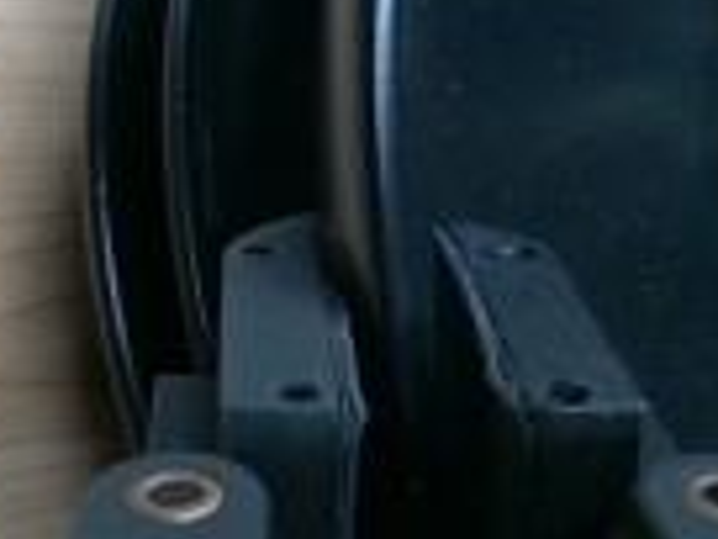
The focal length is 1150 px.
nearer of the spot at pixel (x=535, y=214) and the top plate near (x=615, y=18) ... spot at pixel (x=535, y=214)
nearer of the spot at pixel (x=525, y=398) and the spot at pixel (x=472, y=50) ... spot at pixel (x=525, y=398)
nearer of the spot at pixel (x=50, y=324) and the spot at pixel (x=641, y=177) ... spot at pixel (x=50, y=324)
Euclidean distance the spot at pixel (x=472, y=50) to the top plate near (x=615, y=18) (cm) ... 4
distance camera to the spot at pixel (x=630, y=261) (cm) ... 18
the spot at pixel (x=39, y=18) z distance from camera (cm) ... 17
